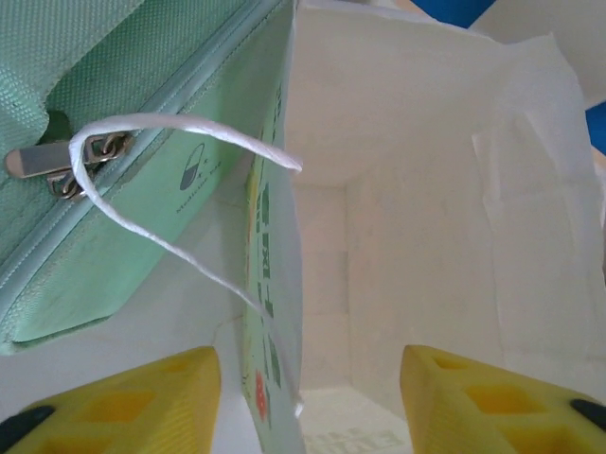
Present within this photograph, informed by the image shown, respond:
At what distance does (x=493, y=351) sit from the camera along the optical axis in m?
0.203

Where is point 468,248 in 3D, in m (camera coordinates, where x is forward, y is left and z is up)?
(0.231, -0.103, -0.014)

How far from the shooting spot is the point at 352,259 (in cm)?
38.8

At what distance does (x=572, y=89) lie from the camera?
0.515 ft

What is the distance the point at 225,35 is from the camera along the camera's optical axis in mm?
153

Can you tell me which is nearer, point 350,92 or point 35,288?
point 35,288

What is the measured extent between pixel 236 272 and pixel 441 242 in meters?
0.198

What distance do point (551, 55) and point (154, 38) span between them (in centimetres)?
16.8

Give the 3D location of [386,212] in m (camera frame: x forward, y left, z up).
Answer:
(0.327, -0.073, 0.012)

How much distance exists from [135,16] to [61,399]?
14.0cm

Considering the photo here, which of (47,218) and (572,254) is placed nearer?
(47,218)

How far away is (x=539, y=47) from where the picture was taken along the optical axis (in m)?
0.165

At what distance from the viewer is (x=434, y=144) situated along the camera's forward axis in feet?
0.834

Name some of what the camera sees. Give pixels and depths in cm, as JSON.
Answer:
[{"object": "mint zip pouch", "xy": [96, 237], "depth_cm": 15.3}]

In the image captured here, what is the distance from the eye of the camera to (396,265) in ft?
1.029

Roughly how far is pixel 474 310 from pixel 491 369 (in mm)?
163

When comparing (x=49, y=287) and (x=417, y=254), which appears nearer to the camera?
(x=49, y=287)

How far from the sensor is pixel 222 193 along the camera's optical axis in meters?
0.375
